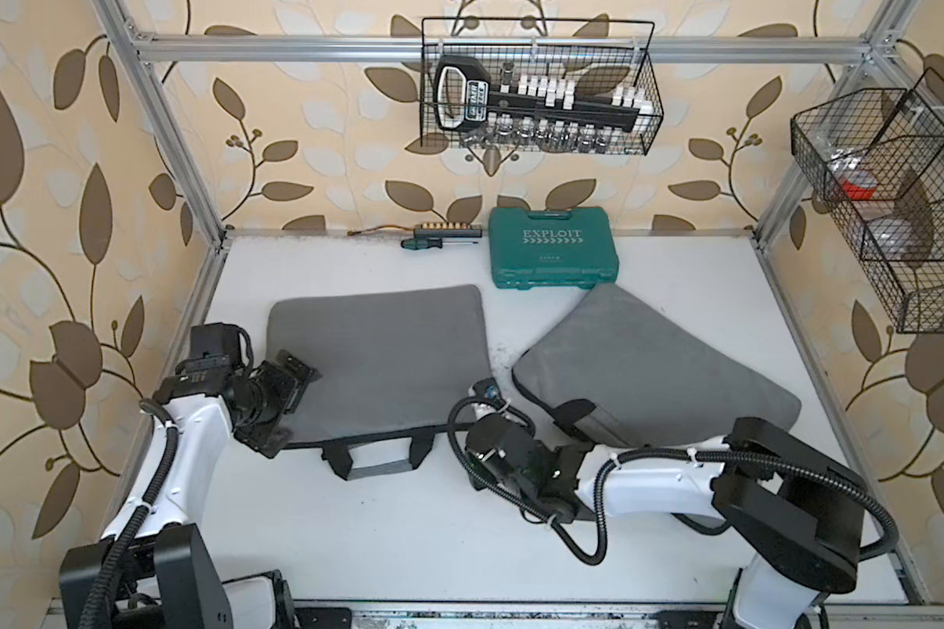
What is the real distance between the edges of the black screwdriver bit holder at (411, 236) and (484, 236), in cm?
15.3
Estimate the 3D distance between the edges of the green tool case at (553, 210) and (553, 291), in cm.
20.2
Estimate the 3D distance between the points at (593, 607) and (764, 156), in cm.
87.2
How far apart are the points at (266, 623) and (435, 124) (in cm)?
71.5
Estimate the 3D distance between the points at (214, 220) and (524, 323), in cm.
69.6
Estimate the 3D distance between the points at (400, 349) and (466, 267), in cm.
23.8
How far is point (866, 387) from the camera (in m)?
0.979
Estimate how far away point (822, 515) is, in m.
0.465
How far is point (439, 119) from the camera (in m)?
0.908
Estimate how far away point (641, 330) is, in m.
1.055
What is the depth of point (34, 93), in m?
0.756
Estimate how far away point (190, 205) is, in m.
1.190
